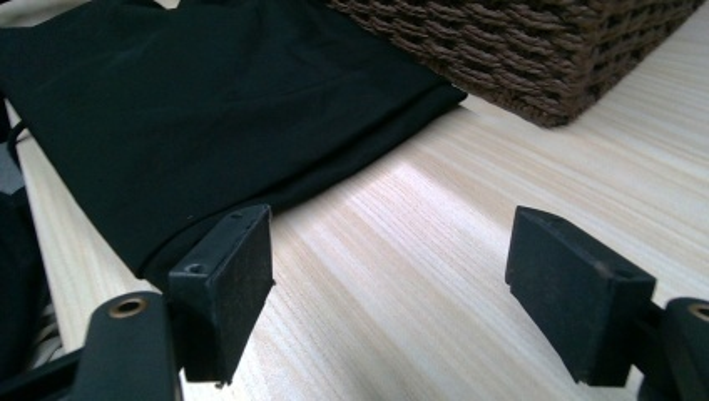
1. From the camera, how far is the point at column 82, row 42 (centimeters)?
25.5 centimeters
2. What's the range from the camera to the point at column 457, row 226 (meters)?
0.161 meters
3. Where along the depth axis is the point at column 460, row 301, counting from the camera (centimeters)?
13.9 centimeters
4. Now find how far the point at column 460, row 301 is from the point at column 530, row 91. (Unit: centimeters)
11.7 centimeters
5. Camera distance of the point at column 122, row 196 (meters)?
0.170 meters
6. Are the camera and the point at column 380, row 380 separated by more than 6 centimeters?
yes
